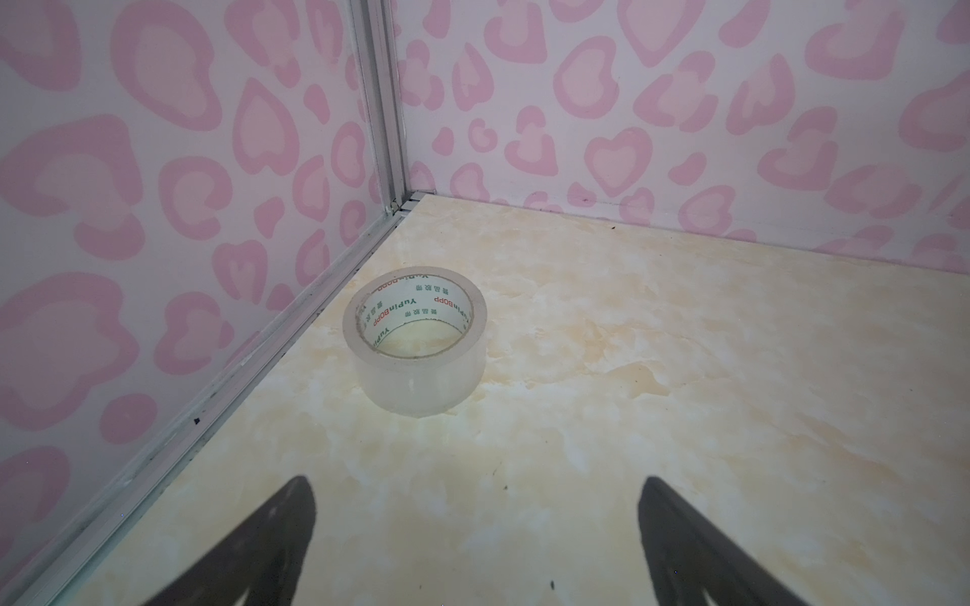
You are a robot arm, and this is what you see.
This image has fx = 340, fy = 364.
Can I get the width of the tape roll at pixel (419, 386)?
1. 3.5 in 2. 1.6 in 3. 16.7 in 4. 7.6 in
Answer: 1
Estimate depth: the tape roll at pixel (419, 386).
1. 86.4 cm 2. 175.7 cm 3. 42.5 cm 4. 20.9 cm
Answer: 4
